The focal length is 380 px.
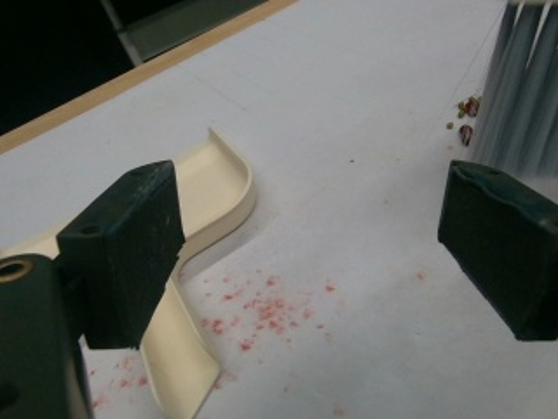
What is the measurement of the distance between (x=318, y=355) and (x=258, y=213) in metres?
0.100

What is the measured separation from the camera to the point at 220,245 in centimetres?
23.3

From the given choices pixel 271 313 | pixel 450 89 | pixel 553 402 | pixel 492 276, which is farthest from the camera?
pixel 450 89

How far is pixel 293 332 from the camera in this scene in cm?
18.4

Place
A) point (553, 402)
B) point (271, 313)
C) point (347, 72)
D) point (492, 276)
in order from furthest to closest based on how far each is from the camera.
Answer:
point (347, 72) > point (271, 313) > point (553, 402) > point (492, 276)

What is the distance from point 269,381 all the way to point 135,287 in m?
0.112

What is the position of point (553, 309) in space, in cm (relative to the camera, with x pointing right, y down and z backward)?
(5.5, 2.0, -7.3)

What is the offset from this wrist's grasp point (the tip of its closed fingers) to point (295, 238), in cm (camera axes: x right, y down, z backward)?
(0.2, 2.1, -11.5)

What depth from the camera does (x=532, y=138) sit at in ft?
0.639

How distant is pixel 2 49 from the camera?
1.486 m

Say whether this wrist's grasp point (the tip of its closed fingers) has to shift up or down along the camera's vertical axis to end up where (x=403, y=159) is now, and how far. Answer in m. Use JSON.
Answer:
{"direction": "up", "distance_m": 0.028}

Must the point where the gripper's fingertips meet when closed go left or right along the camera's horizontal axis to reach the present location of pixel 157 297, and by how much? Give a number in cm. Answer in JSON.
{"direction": "left", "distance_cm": 3.7}

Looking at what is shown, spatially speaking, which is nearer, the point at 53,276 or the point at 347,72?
the point at 53,276

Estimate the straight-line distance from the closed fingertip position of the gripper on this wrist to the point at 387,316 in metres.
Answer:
0.100

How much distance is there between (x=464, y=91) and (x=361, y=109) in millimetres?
76

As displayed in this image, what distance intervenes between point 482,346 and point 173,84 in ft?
1.186

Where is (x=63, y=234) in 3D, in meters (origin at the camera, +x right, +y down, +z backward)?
(-0.041, 0.005, -0.074)

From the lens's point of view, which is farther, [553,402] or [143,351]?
[143,351]

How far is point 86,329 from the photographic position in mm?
78

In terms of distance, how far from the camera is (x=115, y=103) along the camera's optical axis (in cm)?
39.8

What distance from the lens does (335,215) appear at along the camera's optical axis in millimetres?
227

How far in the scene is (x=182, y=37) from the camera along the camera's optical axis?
165.0cm

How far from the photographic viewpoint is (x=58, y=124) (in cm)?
43.5

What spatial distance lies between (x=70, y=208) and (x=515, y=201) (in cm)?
30.0

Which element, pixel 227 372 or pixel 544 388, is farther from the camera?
pixel 227 372

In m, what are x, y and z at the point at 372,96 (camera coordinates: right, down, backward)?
(0.075, -0.090, -0.299)

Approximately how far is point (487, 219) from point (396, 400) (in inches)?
3.99
